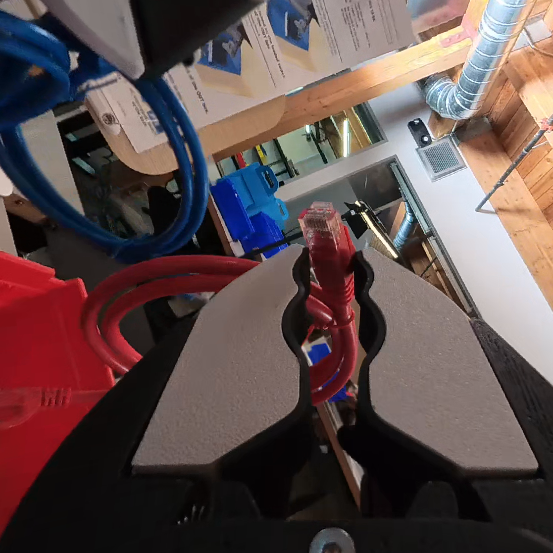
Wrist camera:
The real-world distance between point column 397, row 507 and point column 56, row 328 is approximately 32 centimetres.
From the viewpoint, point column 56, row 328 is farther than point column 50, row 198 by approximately 15 centimetres.
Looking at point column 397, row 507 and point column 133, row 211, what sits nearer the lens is point column 397, row 507.
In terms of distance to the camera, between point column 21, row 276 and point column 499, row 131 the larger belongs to point column 499, row 131.
